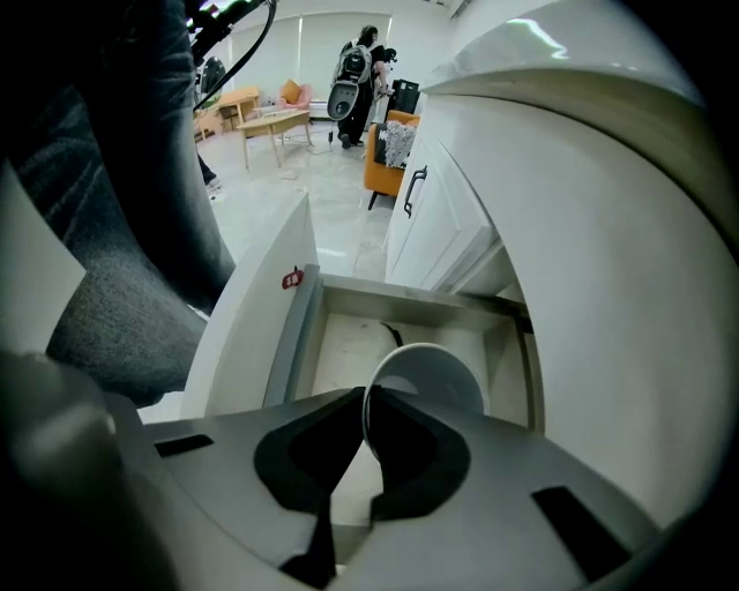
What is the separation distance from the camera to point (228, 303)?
2.58 inches

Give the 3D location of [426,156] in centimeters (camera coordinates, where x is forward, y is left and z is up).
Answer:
(32.3, -13.5, 33.8)

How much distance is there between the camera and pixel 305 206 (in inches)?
4.49

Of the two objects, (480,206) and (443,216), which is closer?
(480,206)

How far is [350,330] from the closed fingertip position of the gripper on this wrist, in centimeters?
9.1

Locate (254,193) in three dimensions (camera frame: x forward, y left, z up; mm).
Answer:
(1155, 954, 903)

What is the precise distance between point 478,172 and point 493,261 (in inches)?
3.57

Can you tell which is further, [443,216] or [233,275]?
[443,216]

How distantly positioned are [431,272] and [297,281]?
17.8 centimetres

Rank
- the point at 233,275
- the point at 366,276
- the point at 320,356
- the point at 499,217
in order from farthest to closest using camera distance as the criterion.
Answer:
the point at 366,276 → the point at 320,356 → the point at 499,217 → the point at 233,275

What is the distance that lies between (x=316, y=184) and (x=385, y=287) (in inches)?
60.41

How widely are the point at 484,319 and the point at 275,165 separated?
220.1 centimetres

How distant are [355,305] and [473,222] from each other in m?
0.141

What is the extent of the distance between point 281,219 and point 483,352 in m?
0.260

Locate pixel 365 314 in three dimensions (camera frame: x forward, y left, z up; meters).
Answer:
(0.195, 0.004, -0.015)

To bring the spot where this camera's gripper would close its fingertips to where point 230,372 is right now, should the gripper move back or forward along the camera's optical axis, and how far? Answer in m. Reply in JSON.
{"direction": "back", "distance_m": 0.047}

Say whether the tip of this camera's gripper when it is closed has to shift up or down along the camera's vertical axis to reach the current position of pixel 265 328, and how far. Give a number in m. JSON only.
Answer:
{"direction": "up", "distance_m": 0.038}

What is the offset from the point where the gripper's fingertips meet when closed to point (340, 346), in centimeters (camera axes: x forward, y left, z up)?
(8.0, 2.5, 0.2)

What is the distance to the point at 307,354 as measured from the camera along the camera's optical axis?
0.128 m

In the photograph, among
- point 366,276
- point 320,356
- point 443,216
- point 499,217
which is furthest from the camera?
point 366,276

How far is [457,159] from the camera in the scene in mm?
174

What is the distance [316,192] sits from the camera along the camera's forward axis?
120.1 cm

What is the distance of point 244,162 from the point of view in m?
1.469

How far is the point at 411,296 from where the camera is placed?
15.9 centimetres

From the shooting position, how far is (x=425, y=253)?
10.47 inches

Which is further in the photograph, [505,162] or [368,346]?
[368,346]

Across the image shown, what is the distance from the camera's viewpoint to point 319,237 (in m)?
0.976
